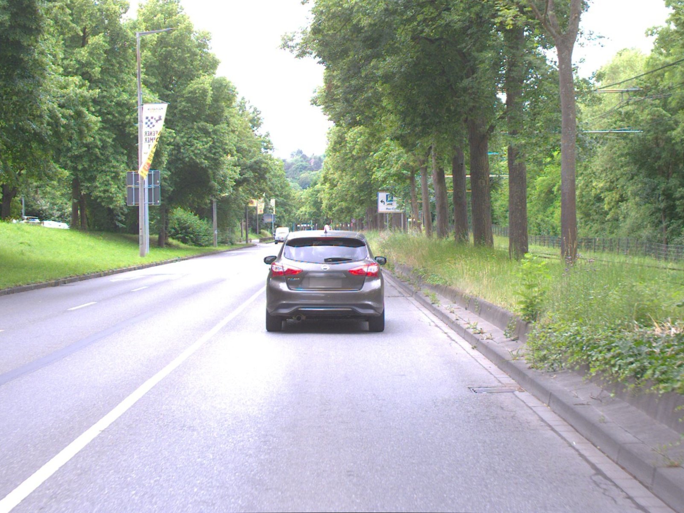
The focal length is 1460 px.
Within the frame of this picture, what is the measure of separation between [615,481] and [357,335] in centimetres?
1189

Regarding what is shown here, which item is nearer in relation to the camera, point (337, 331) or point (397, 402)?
point (397, 402)

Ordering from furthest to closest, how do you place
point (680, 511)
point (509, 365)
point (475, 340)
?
point (475, 340)
point (509, 365)
point (680, 511)

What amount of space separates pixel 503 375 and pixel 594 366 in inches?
104

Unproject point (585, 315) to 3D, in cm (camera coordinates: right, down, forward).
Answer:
(241, 58, 1448)

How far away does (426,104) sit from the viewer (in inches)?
1824

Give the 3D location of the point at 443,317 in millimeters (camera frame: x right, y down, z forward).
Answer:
(1761, 1052, 25411)

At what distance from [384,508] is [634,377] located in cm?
369

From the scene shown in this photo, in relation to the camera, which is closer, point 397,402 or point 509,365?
point 397,402

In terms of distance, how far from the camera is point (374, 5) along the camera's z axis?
33.6 meters

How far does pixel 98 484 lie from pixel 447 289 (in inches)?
936

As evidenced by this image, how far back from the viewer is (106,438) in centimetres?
1058

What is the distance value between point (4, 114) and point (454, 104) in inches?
584

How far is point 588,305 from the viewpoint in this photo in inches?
581

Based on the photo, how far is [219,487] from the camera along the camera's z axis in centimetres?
853

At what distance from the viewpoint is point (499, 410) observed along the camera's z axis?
486 inches

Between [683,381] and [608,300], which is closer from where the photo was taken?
[683,381]

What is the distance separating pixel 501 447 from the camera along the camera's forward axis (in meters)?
10.2

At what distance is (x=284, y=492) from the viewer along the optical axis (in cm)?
845

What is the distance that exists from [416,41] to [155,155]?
35513 millimetres

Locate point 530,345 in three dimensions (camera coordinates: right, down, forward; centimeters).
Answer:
(221, 104, 1720)

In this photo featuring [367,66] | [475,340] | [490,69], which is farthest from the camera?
[367,66]

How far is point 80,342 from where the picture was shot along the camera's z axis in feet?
63.5
